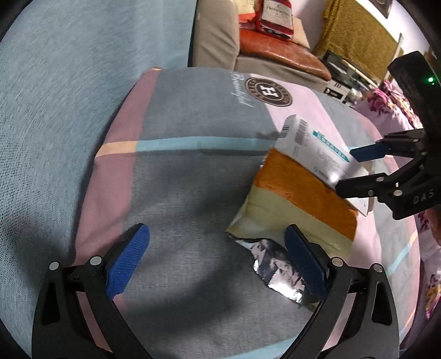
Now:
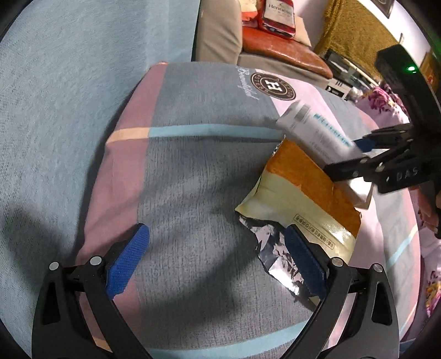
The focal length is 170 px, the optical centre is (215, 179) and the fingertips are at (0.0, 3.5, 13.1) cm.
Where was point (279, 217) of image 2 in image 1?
[272, 234]
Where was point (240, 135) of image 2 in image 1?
[230, 148]
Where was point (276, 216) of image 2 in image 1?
[269, 234]
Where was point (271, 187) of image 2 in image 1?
[260, 203]
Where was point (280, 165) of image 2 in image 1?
[268, 177]
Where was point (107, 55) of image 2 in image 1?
[98, 61]
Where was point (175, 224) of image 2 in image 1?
[162, 243]
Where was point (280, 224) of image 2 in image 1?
[273, 240]
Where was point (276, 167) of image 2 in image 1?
[264, 181]
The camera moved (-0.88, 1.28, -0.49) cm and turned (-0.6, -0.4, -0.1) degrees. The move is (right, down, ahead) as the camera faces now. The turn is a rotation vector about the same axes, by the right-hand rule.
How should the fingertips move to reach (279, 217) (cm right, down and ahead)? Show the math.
Same point in image 1: (272, 234)
Lens distortion: too large to triangulate
Depth by eye ≈ 11.8 cm
Right of the camera ≈ 4.7 cm
Down from the camera ≈ 2.8 cm
Offset = (right, down, depth) - fingertips = (4.7, 2.8, 11.8) - (0.0, 3.5, 13.1) = (4.7, -0.7, -1.3) cm
Between the fingers? maybe
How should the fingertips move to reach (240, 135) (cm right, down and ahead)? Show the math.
Same point in image 1: (230, 148)
Lens distortion: too large to triangulate
Depth by eye ≈ 17.0 cm
Right of the camera ≈ 2.5 cm
Down from the camera ≈ -4.6 cm
Offset = (right, down, depth) - fingertips = (2.5, -4.6, 17.0) - (0.0, 3.5, 13.1) = (2.5, -8.1, 3.9) cm
Between the fingers? no
